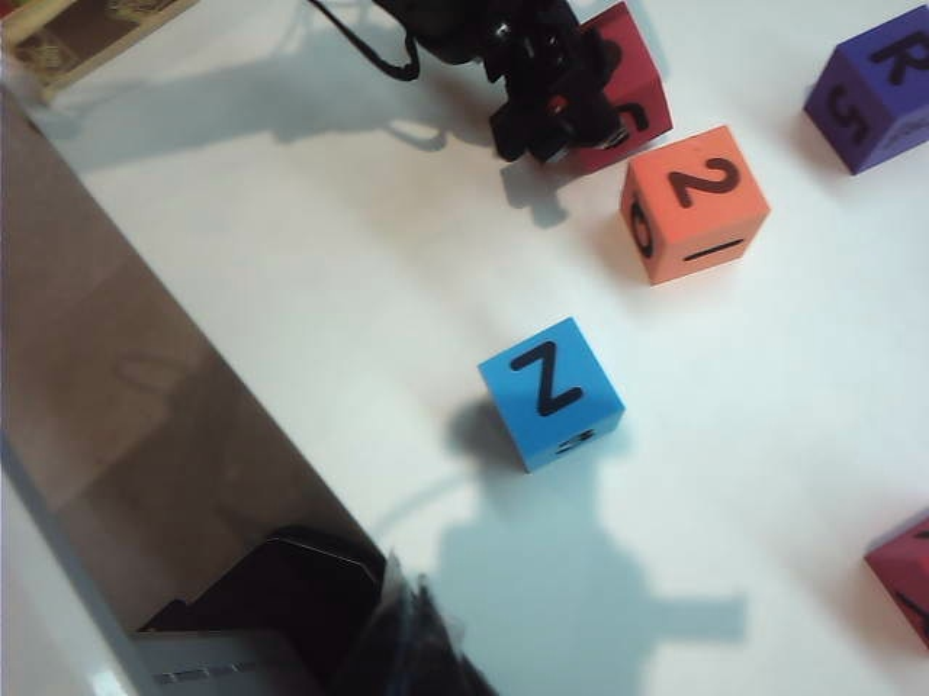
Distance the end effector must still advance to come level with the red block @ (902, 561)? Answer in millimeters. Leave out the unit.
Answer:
129
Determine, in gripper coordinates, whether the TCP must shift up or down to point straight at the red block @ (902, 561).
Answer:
down
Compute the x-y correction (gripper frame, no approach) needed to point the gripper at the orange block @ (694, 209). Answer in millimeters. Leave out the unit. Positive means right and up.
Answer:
108, -26
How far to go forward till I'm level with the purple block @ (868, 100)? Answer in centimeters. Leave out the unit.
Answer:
28.2
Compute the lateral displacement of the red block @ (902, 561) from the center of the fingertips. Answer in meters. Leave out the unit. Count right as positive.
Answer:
0.184
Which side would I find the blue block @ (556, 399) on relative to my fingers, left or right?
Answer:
right
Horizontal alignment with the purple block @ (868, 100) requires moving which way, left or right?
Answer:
right
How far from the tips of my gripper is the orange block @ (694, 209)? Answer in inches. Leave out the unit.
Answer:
10.4
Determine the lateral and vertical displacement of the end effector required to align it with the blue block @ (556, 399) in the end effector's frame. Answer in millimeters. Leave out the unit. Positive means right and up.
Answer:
43, -92
